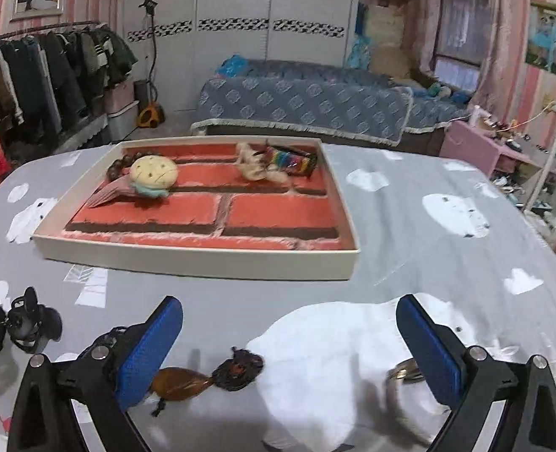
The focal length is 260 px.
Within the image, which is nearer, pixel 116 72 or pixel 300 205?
pixel 300 205

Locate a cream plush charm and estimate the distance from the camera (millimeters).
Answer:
(154, 172), 282 millimeters

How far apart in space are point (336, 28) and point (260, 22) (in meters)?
0.992

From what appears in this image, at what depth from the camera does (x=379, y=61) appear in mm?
2889

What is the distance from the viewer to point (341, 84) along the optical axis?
1370 mm

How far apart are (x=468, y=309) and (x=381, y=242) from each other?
0.373ft

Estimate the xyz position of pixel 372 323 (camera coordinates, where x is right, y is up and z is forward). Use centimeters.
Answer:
(7.3, -7.6, 18.3)

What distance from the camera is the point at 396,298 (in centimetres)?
19.9

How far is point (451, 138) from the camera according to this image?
4.895 feet

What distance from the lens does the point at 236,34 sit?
8.664ft

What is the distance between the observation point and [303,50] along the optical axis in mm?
2838

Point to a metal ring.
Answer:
(403, 371)

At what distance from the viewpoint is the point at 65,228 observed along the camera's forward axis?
9.77 inches

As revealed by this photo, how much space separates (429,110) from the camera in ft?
4.736

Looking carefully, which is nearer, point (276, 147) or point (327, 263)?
point (327, 263)

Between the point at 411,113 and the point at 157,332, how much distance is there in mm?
1837

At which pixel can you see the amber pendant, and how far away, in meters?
(180,383), 0.137 meters

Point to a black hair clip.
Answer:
(19, 328)

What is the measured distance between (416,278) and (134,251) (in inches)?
9.84

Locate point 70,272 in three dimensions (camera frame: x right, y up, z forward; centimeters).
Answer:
(-21.5, -4.8, 20.4)

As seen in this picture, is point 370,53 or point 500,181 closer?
point 500,181
